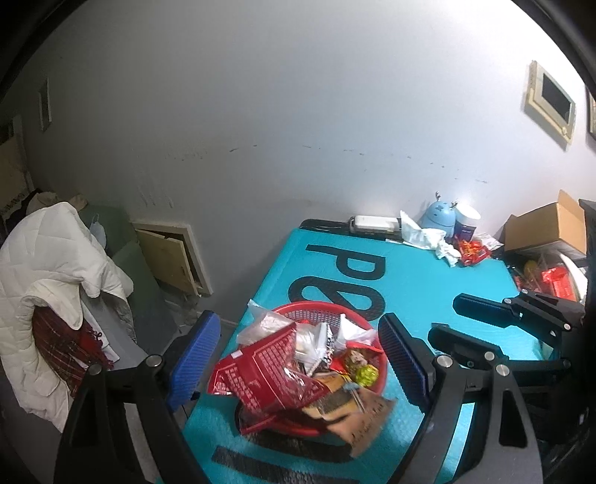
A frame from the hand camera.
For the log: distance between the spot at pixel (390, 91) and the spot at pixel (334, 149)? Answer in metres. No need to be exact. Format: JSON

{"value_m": 0.20}

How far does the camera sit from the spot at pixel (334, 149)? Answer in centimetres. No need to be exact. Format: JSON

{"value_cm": 51}

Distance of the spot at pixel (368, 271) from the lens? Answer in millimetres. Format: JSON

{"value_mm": 438}

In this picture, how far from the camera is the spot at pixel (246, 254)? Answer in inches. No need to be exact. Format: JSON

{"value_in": 31}

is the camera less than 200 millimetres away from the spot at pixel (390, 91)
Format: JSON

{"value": false}

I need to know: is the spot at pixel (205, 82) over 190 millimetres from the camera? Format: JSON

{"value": true}

